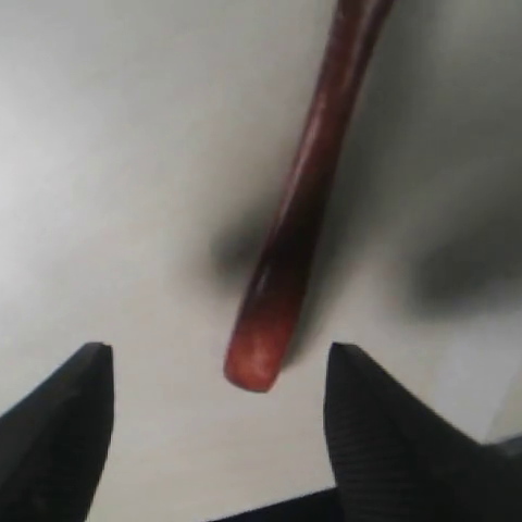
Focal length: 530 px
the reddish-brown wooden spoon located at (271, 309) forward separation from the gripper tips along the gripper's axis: 0.9 centimetres.
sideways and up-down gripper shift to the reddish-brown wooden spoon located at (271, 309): Right 1.1 centimetres, then up 1.3 centimetres.
